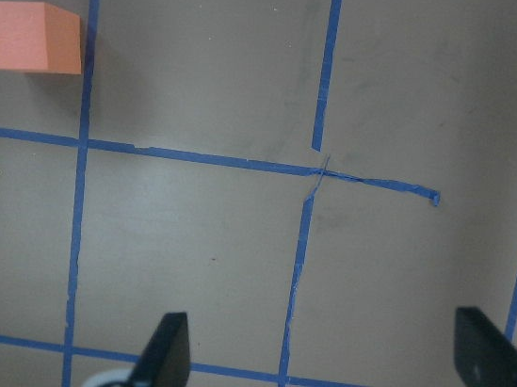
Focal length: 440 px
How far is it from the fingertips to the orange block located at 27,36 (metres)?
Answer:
0.372 m
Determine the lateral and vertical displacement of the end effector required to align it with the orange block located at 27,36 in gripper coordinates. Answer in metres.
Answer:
left: 0.242 m; up: 0.143 m
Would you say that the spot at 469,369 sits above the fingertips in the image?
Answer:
no
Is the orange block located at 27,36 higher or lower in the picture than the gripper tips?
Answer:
higher
